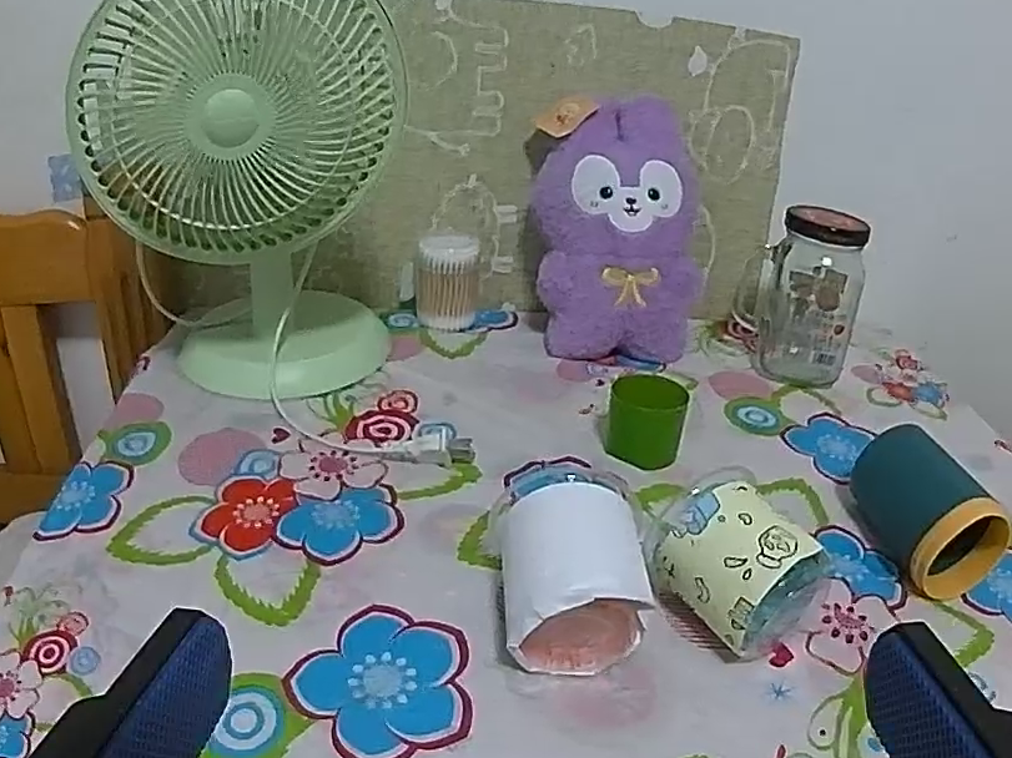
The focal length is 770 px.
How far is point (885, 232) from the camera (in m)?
0.732
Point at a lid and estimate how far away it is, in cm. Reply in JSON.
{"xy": [830, 226], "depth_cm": 57.0}
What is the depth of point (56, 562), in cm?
36.5
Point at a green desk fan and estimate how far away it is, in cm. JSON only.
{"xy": [233, 102], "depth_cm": 39.7}
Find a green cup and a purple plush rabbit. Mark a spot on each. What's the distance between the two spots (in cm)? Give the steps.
Green cup: pixel (649, 407), depth ~ 52.5 cm
Purple plush rabbit: pixel (614, 198), depth ~ 60.3 cm
Gap across the image ~ 16.7 cm
Depth gap = 60.3 - 52.5 = 7.8 cm
Distance = sqrt(gap across the image**2 + depth gap**2) = sqrt(16.7**2 + 7.8**2) = 18.4 cm
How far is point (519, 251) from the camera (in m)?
0.700
